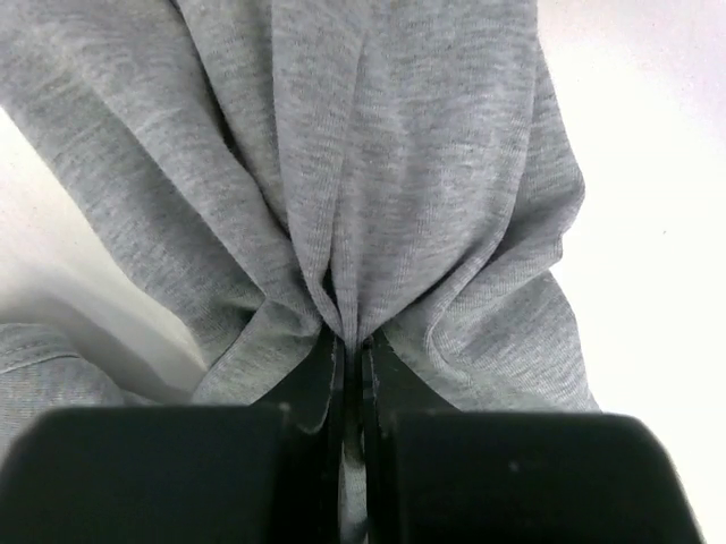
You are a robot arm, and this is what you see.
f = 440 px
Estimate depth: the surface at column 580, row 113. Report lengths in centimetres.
13.3 cm.

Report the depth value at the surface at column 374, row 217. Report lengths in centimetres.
12.2 cm.

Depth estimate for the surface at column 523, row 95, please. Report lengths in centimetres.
12.0 cm.

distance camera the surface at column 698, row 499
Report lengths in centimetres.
16.9 cm.

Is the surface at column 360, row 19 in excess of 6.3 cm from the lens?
Yep.

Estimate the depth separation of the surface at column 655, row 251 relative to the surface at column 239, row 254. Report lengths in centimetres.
2.0 cm.

